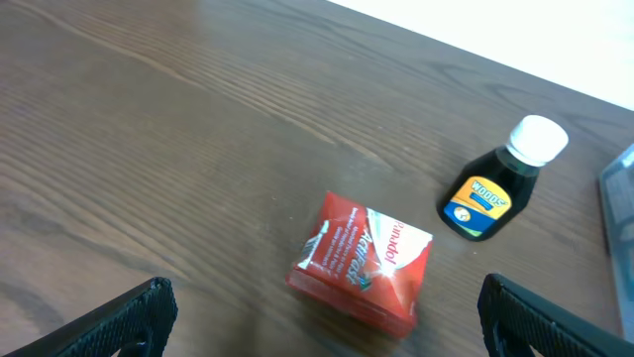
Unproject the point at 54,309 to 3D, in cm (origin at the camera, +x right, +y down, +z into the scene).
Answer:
(-15.8, 7.8, 19.0)

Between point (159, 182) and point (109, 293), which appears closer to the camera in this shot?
point (109, 293)

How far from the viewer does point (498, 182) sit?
23.2cm

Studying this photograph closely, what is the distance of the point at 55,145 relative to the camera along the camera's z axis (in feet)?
0.877

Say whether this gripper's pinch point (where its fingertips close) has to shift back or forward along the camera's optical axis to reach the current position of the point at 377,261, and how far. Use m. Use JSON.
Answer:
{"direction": "forward", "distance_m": 0.116}

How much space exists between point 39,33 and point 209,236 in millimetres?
339

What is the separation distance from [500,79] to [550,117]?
9.2 cm

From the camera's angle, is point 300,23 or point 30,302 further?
point 300,23

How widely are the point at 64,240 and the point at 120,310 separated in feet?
0.621

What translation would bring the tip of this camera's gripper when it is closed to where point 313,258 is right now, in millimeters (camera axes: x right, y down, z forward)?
(-3, 17, 111)

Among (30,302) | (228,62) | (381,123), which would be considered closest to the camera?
(30,302)

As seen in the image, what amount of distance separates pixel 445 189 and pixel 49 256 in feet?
1.051

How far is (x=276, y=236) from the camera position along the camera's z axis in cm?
24.8

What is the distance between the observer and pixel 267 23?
0.475 m

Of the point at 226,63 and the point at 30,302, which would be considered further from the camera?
the point at 226,63

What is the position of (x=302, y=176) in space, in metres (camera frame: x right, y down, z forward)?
(-0.015, -0.003, 0.293)

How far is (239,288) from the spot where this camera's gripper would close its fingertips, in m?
0.140

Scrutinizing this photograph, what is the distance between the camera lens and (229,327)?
0.201 metres

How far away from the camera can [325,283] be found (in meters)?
0.202

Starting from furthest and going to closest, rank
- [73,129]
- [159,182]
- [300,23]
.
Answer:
[300,23] > [73,129] > [159,182]

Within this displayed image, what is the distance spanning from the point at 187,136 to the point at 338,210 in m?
0.165

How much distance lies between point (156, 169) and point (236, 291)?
0.128 meters

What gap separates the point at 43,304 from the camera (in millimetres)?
191

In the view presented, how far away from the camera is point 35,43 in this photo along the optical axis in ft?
1.150

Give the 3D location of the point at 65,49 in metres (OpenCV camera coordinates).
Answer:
(-0.282, -0.144, 0.353)

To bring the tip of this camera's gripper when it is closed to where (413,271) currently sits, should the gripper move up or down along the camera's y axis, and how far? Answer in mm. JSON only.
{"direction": "down", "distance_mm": 28}

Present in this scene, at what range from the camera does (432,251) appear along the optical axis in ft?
0.866
